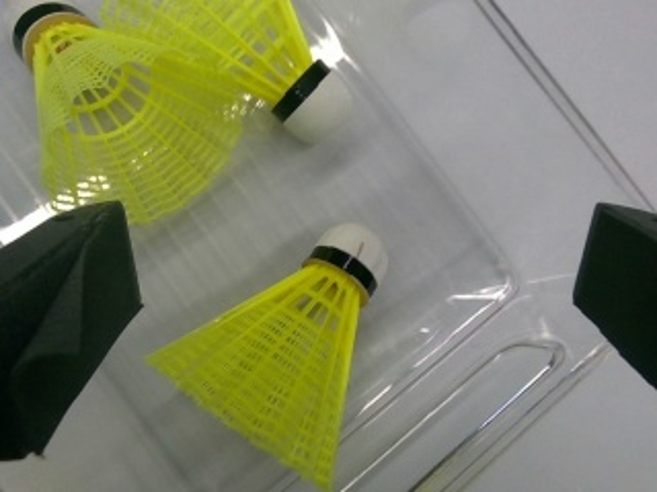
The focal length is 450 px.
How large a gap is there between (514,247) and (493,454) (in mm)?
85

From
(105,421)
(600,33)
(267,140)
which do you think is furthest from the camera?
(600,33)

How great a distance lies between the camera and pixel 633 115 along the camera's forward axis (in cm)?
20.8

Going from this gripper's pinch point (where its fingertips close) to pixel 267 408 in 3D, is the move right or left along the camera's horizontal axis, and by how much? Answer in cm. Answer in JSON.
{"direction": "left", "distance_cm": 2.4}

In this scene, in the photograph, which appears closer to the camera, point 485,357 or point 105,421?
point 105,421

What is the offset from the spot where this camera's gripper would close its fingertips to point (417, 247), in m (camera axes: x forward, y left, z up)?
(0.075, -0.030, -0.005)

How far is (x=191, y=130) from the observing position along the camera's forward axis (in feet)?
0.544

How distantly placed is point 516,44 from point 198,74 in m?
0.146

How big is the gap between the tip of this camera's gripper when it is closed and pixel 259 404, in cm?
6.2

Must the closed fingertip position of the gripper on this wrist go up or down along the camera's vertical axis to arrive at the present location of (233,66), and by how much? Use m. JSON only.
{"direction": "up", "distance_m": 0.055}

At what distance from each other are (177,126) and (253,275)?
0.205ft

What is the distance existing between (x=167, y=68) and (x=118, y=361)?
0.104 metres

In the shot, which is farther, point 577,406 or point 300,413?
point 577,406

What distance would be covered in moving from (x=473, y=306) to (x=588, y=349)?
0.182 ft

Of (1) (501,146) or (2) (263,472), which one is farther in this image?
(1) (501,146)

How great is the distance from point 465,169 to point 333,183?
58 mm

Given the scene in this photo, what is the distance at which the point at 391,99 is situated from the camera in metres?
0.191

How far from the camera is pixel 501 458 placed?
6.93 inches

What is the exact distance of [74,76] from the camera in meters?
0.135

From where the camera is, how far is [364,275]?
14.8 centimetres

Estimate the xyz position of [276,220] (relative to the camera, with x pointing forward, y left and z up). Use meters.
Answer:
(0.176, 0.020, 0.010)

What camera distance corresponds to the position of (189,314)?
16.7 cm

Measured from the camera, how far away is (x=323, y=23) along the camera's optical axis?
19.1 cm

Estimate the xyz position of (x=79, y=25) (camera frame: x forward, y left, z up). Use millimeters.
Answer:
(144, 80, 71)

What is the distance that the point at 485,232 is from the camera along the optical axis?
189 millimetres

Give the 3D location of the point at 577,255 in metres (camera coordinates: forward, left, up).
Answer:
(0.194, -0.110, -0.004)

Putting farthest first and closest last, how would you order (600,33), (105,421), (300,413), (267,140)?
(600,33)
(267,140)
(105,421)
(300,413)
